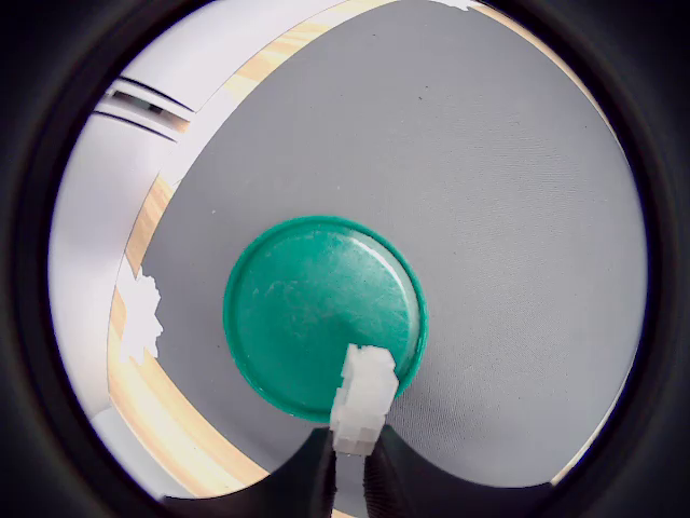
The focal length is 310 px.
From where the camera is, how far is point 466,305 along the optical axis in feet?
0.375

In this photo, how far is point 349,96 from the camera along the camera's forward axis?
0.123 metres

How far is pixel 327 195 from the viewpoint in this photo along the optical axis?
125 millimetres

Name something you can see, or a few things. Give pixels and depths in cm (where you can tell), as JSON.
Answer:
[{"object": "white terminal", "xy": [362, 397]}, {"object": "green lid", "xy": [317, 313], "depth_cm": 12.1}]

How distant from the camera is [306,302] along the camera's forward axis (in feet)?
0.398

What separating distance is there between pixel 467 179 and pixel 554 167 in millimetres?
58

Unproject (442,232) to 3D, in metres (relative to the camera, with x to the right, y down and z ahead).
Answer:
(0.037, -0.014, 0.116)

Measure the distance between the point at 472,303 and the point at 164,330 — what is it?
0.163 meters

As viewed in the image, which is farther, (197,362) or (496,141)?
(197,362)

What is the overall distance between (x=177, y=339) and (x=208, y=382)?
3.0 cm

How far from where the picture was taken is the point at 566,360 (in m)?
0.102

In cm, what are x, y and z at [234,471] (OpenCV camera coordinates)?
(-7.7, 13.8, 13.6)

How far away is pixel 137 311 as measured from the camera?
0.148 metres

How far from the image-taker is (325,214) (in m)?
0.125

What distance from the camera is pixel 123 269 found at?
5.97 inches

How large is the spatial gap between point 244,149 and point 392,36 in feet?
0.373
